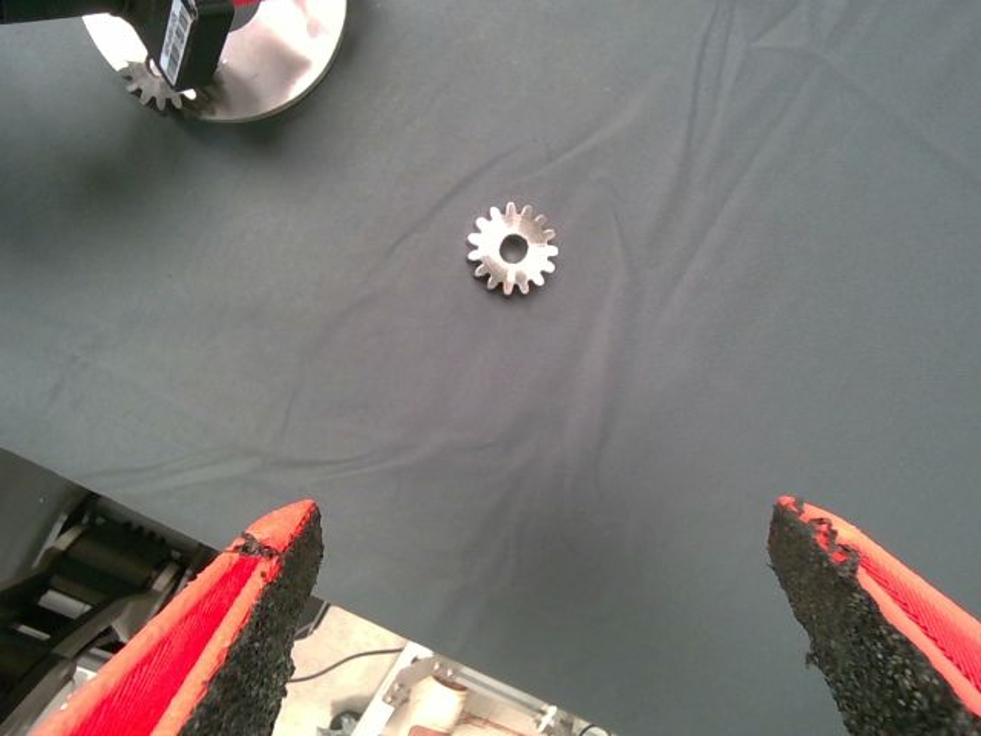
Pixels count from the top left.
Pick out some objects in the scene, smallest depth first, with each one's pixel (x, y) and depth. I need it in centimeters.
1. silver metal gear: [144, 82]; 30.3 cm
2. round metal plate: [267, 65]; 31.9 cm
3. silver metal gear: [523, 226]; 32.6 cm

